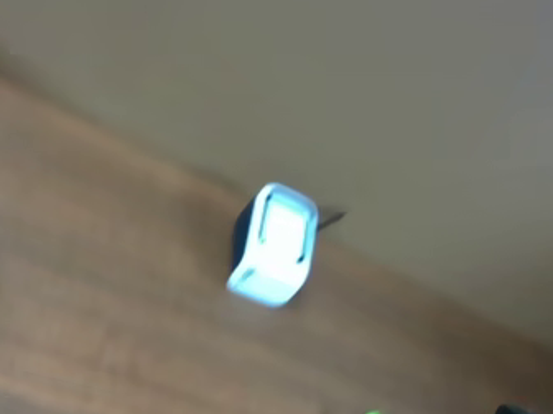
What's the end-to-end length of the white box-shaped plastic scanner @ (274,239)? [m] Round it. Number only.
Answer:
0.15
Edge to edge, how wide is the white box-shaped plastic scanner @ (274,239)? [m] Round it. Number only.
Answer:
0.10
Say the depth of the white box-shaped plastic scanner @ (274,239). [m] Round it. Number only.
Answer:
0.65
